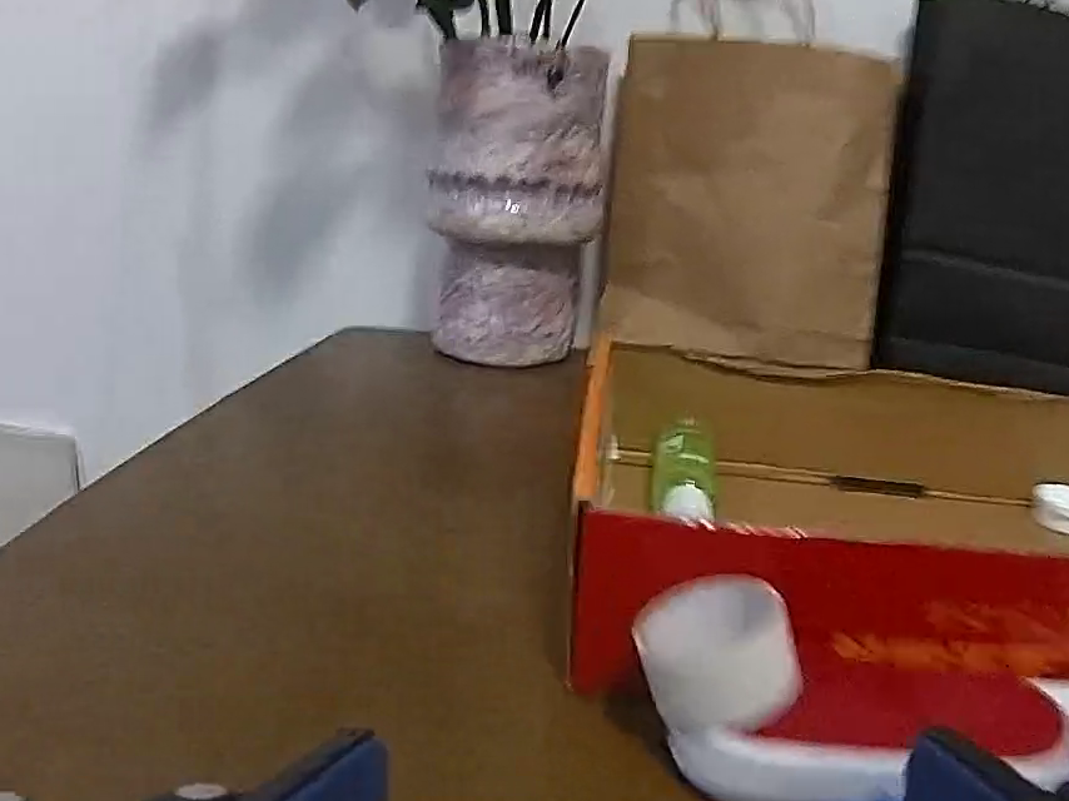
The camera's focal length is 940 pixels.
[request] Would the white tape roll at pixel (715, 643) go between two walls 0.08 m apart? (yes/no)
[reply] Yes
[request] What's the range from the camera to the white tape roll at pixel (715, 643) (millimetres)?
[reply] 267 mm
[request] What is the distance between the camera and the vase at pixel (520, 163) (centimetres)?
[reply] 61.4 cm
